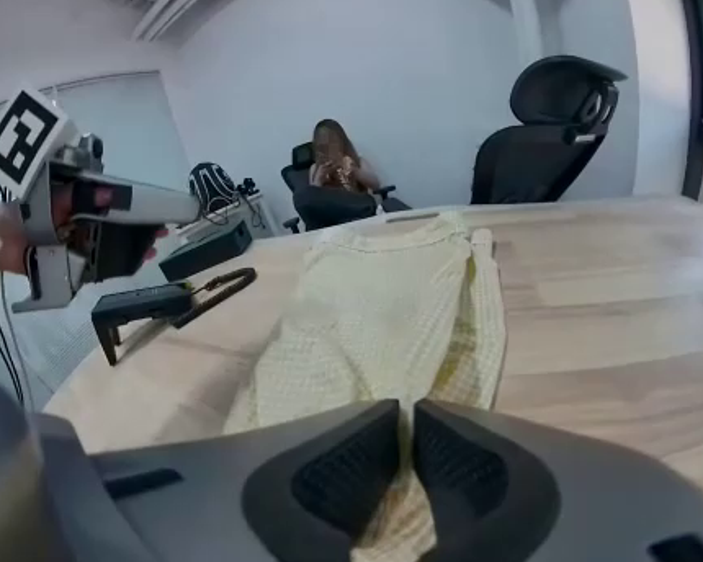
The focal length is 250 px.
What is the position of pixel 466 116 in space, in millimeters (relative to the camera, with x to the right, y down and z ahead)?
(719, -1104, 1322)

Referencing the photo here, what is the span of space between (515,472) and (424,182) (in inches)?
72.76

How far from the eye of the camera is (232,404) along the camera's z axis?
21.8 cm

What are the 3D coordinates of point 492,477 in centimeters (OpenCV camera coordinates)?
(4.0, 6.1, 5.5)

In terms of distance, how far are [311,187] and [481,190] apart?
2.536 feet

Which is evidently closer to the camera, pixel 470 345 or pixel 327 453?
pixel 327 453

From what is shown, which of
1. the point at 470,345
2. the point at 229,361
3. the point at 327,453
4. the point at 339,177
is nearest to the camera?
the point at 327,453

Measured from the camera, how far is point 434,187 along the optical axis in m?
1.648

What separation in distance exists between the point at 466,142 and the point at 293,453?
1.845 m

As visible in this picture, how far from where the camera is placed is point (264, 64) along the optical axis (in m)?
1.561

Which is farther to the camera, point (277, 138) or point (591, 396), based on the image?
point (277, 138)

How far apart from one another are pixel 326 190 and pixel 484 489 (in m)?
1.102

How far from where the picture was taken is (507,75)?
3.549 feet

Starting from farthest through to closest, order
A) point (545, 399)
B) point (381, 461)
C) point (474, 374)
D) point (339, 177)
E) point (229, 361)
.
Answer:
point (339, 177) > point (229, 361) > point (474, 374) > point (545, 399) > point (381, 461)

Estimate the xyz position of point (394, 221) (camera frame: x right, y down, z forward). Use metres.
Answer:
(0.091, -0.129, 0.514)

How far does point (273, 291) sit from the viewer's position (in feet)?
1.285

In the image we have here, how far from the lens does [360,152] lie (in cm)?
170.1

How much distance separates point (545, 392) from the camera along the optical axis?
0.126m

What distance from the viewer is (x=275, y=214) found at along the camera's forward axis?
7.247 ft

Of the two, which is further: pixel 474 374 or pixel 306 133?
pixel 306 133

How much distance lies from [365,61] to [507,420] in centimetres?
201.2

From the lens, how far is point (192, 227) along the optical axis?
1.807 m

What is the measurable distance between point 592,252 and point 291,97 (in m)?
2.121
